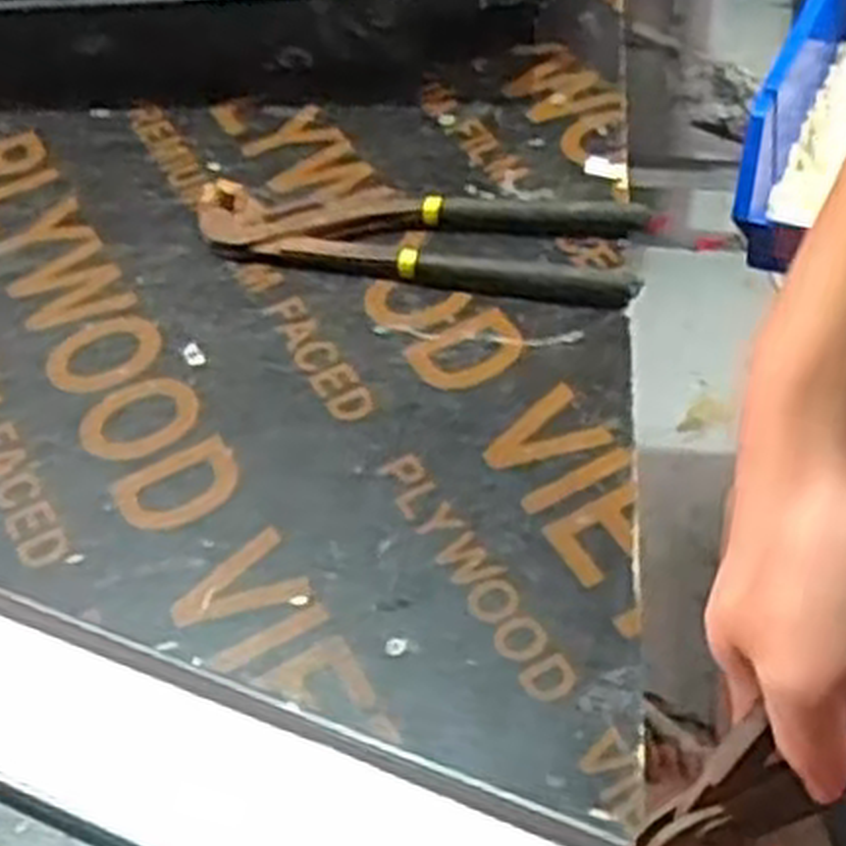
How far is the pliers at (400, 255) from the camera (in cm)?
65.2
